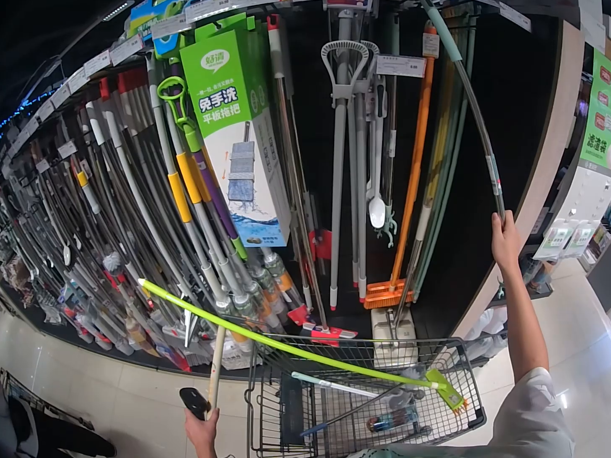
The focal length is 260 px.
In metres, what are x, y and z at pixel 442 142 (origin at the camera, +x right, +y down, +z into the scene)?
(0.448, -0.303, 0.749)

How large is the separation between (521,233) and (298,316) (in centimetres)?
104.9

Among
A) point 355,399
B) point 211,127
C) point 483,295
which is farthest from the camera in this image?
point 355,399

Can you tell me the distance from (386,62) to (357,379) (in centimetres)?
119.4

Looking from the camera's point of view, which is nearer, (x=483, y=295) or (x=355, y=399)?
(x=483, y=295)

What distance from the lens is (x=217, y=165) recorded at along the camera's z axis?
0.565m

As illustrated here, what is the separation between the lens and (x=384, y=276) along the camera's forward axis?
1255 mm

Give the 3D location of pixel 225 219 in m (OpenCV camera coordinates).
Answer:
(-0.265, -0.032, 0.826)

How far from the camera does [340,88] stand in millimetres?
449

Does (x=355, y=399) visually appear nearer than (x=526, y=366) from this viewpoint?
No

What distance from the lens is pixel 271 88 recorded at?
23.60 inches

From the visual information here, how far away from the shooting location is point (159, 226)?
0.883 metres

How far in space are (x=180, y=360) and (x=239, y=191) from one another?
50.32 inches

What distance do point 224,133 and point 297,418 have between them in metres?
0.898

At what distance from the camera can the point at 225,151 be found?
0.534 metres

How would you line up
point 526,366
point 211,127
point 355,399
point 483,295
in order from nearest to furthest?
point 526,366
point 211,127
point 483,295
point 355,399

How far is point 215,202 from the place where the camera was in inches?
30.90

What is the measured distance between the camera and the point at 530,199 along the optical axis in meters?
0.429

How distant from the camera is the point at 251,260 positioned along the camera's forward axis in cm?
107.9

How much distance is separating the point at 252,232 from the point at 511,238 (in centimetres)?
63.3

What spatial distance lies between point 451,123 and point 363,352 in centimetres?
143.9

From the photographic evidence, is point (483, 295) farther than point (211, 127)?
Yes

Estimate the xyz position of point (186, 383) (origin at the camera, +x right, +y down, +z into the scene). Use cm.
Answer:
(-94.7, 112.1, 153.9)
